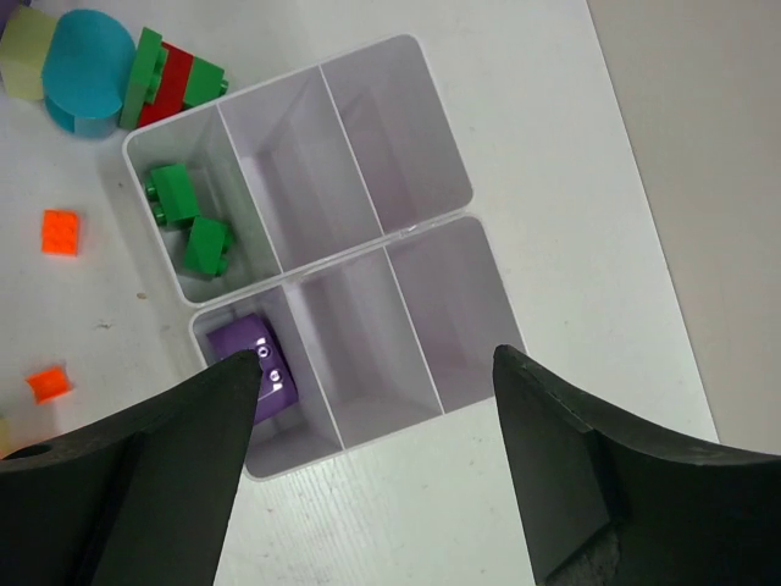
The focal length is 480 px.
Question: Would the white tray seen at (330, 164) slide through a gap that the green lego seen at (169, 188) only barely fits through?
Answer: No

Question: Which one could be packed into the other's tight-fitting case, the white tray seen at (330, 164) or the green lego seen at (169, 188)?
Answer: The green lego

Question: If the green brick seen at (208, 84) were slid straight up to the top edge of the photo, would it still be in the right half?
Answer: No

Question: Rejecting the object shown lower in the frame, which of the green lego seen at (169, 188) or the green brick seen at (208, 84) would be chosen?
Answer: The green brick

